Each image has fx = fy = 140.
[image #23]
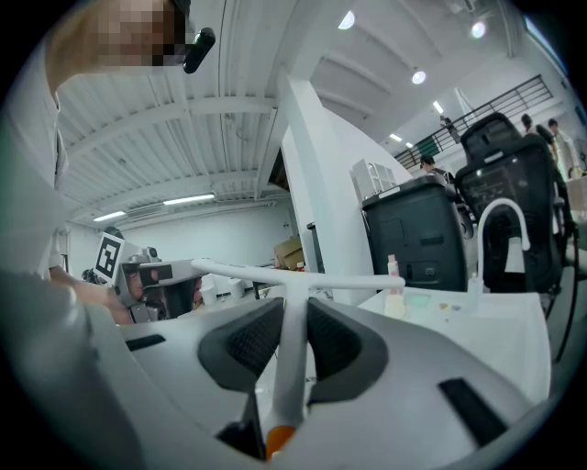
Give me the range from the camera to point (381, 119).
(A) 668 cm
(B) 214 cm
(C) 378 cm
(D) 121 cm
(C) 378 cm

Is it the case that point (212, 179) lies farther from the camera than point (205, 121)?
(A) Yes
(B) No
(A) Yes

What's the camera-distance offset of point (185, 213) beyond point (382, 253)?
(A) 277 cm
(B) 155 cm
(A) 277 cm

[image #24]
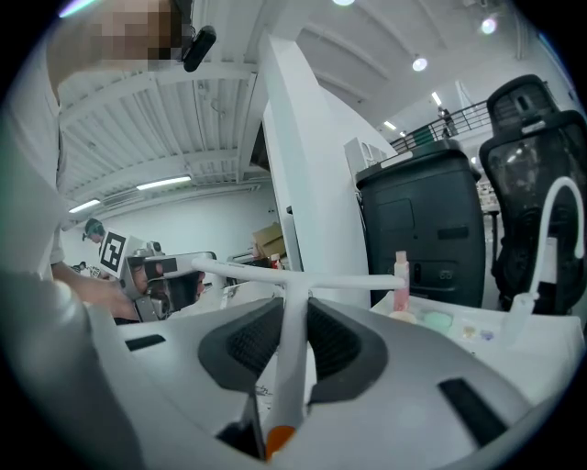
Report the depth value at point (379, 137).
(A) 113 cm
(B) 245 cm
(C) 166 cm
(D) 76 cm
(B) 245 cm

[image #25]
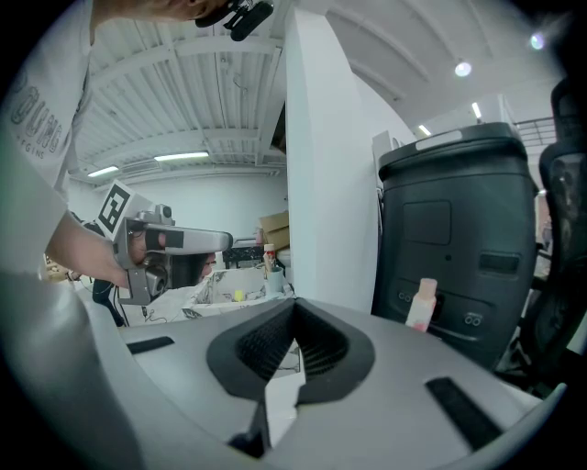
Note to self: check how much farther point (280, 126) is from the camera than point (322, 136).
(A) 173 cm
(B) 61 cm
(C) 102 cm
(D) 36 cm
(A) 173 cm

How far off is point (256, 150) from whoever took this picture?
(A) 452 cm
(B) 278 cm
(B) 278 cm

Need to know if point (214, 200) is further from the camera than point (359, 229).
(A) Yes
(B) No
(A) Yes

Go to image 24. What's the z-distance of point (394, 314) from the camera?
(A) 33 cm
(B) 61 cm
(A) 33 cm

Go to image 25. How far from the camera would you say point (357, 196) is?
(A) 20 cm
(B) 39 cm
(B) 39 cm

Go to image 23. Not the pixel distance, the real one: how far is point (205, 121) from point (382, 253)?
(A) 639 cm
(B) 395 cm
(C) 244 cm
(C) 244 cm

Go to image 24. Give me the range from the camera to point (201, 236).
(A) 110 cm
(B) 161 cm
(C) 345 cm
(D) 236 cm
(C) 345 cm

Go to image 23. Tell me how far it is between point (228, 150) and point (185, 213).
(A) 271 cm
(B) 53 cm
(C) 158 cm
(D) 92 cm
(A) 271 cm

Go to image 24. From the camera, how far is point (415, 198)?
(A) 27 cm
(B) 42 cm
(B) 42 cm

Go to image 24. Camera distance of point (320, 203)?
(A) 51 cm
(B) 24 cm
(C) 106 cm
(A) 51 cm

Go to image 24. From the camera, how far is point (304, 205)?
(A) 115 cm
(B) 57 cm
(B) 57 cm

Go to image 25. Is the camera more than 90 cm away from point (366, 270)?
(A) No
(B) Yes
(A) No

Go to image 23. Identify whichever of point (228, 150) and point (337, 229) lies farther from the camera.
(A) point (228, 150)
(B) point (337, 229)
(A) point (228, 150)

